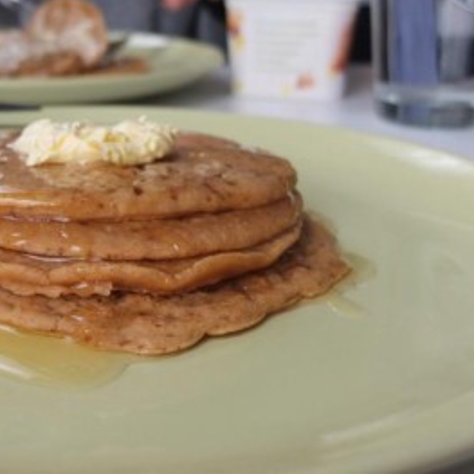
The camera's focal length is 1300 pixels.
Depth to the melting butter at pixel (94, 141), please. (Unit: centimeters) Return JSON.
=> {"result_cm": 33.1}
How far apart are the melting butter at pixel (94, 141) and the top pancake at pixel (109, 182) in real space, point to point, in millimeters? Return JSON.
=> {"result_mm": 21}
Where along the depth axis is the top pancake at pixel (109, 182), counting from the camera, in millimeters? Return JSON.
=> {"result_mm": 313}
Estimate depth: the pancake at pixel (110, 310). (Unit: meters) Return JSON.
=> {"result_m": 0.297}
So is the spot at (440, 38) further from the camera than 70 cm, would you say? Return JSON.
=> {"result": false}
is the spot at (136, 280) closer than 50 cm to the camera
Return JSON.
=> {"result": true}
